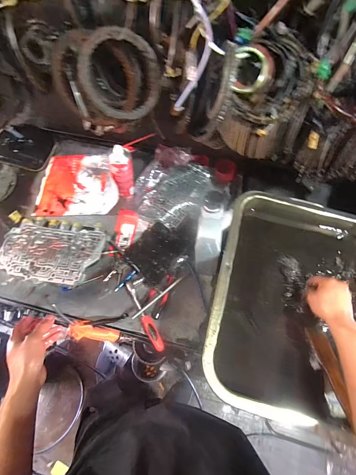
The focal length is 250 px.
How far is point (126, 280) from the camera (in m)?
0.683
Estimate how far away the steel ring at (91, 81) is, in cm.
55.1
